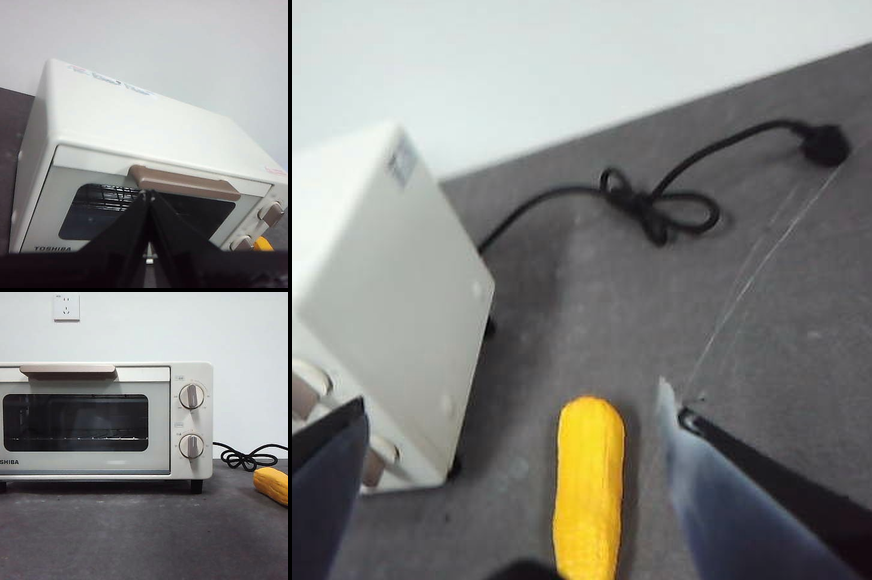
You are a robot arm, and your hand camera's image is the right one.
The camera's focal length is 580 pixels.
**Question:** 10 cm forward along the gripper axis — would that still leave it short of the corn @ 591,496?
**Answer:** Yes

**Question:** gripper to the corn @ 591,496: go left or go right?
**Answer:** Right

